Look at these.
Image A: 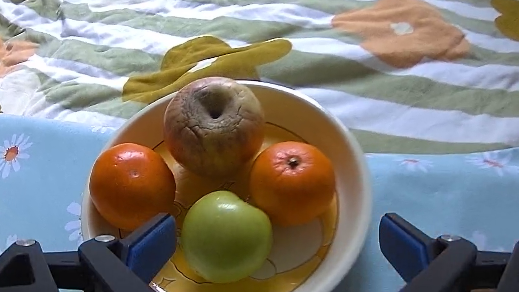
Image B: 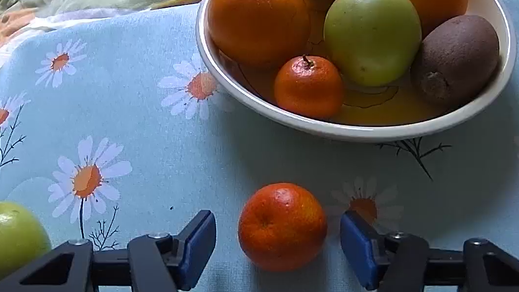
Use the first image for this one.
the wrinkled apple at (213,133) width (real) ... 7 cm.
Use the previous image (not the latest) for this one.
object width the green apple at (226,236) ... 5 cm.
